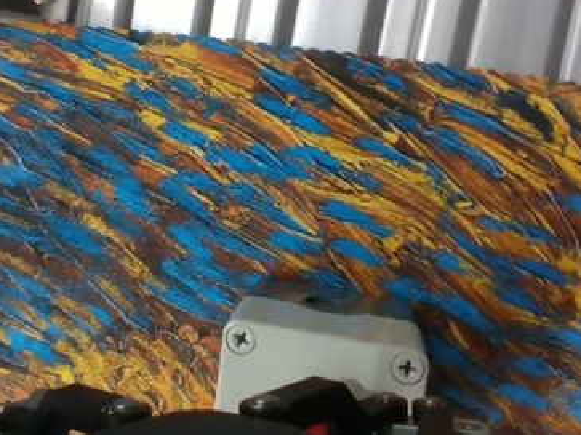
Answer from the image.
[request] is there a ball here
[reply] no
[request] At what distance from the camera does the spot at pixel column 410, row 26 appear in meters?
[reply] 0.332
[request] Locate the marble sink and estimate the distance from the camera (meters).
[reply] marble sink not visible
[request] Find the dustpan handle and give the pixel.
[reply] no dustpan handle in view
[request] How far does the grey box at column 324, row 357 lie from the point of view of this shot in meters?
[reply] 0.267
